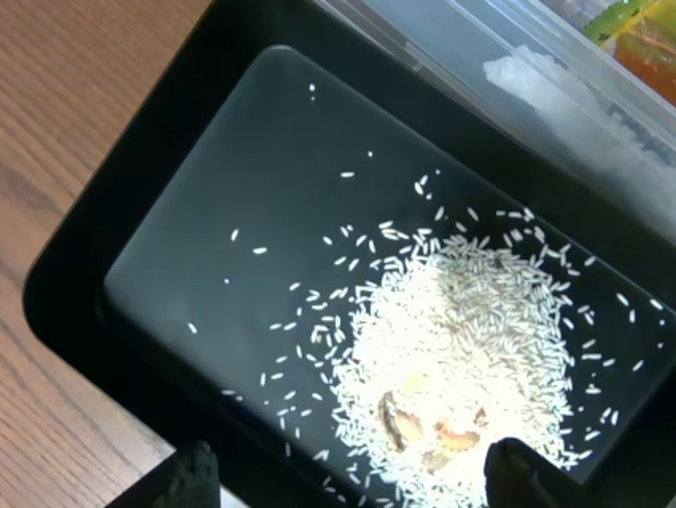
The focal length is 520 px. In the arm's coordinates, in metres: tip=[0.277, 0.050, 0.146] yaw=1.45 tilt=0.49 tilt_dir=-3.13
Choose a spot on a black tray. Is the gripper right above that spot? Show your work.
Black tray: at (118, 333)
Going straight down, the gripper lands at: (366, 365)
Error right in the image ≈ -0.126 m
Error up in the image ≈ 0.013 m
Image right, in the arm's axes = (cos(yaw), sin(yaw)) = (cos(1.45), sin(1.45)) = (0.121, 0.993)
Image up, in the arm's axes = (-sin(yaw), cos(yaw)) = (-0.993, 0.121)
Move = error right · image right + error up · image up = -0.126 · (0.121, 0.993) + 0.013 · (-0.993, 0.121) = (-0.028, -0.124) m
Target = tip + move = (0.277, 0.050) + (-0.028, -0.124) = (0.249, -0.074) m
Distance to move = √((-0.028)² + (-0.124)²) = 0.127 m
Lined up (within 0.02 m)? 0.127 ≥ 0.02, so no
